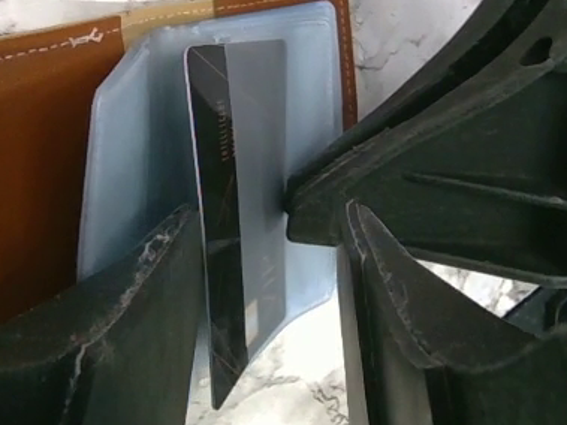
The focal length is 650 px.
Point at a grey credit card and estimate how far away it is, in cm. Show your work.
Pixel: (235, 72)
Endpoints: (234, 44), (252, 356)
Apparent size = √((252 - 234)² + (356 - 44)²) = 313 px
Actual size ≈ 8.4 cm
Depth = focal length · actual size / apparent size = 650 · 8.4 / 313 = 17.4 cm
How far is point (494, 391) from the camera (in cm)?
3.9
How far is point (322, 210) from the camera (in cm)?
17.6
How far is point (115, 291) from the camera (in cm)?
9.1
